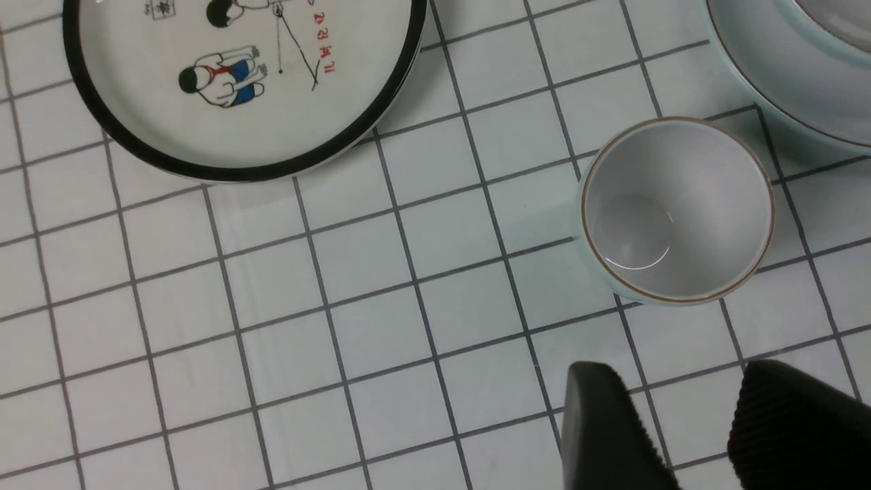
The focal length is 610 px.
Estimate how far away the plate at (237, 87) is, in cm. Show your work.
Real size ≈ 16.4 cm
Edge pixels: (79, 90), (399, 90)
Size in the image = 399 - 79 = 320 px
Depth = focal length × real size / size in the image = 610 × 16.4 / 320 = 31.3 cm
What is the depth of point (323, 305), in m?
0.308
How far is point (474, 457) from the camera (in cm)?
29.9
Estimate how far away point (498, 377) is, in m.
0.301
